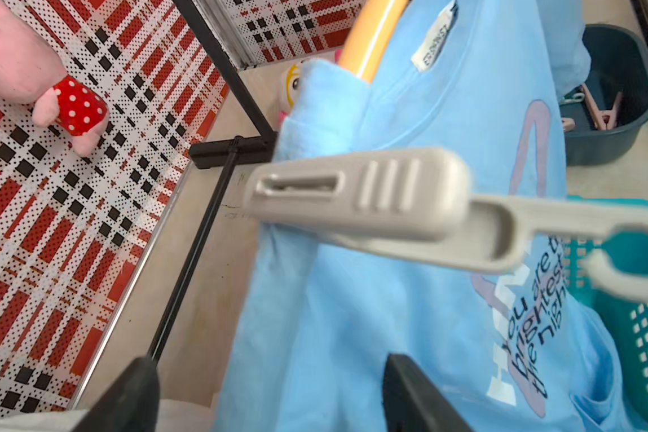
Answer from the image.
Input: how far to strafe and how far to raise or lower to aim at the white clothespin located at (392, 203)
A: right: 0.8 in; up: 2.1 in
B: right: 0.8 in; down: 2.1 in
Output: A: right: 0.8 in; up: 2.1 in
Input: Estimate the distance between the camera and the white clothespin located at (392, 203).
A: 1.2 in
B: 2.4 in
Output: B: 2.4 in
